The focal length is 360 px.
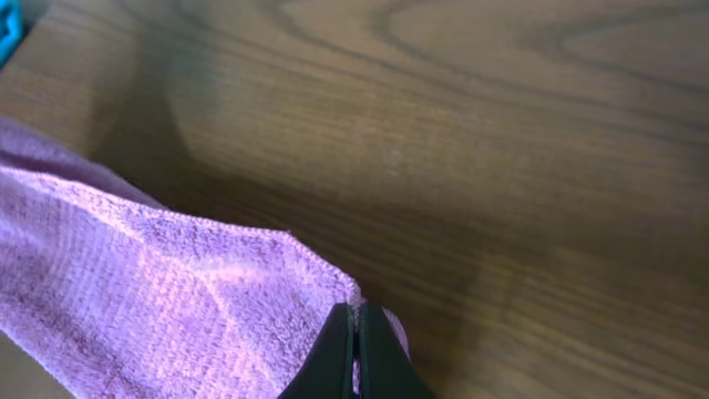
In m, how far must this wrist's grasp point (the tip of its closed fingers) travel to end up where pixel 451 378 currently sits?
0.104

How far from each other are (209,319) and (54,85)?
0.914ft

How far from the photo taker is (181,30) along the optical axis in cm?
29.3

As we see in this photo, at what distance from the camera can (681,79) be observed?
7.11 inches

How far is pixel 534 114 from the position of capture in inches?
7.70

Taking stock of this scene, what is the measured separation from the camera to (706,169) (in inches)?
6.57

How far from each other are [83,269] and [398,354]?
241 millimetres

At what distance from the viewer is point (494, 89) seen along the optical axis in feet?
0.676

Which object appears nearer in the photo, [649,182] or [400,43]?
[649,182]

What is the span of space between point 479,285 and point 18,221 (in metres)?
0.304

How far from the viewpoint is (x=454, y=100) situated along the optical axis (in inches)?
8.29

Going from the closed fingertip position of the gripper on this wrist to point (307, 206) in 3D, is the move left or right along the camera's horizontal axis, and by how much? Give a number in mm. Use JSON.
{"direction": "left", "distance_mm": 26}

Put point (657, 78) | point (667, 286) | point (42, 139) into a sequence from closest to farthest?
point (667, 286) < point (657, 78) < point (42, 139)

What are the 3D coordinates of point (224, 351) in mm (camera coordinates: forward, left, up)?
(189, 67, -81)

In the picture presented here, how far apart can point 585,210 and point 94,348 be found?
282 mm

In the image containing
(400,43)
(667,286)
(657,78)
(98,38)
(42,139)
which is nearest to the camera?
(667,286)

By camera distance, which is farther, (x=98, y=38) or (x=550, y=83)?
(x=98, y=38)

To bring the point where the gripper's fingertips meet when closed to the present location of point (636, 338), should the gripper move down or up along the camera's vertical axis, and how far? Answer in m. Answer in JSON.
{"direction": "down", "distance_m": 0.027}

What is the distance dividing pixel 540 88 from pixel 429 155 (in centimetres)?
7.1

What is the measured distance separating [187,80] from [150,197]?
9.5 cm

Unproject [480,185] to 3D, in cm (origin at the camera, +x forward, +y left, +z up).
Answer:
(19.3, -6.9, 0.7)

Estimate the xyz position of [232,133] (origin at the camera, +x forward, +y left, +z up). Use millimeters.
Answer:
(248, 82, 44)

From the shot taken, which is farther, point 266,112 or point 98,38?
point 98,38

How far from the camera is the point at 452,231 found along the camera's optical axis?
19.0 centimetres

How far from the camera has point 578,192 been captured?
0.586 ft

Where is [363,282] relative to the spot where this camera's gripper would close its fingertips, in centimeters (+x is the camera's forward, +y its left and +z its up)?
(10.0, -0.7, -1.1)

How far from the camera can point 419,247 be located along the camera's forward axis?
0.192 meters
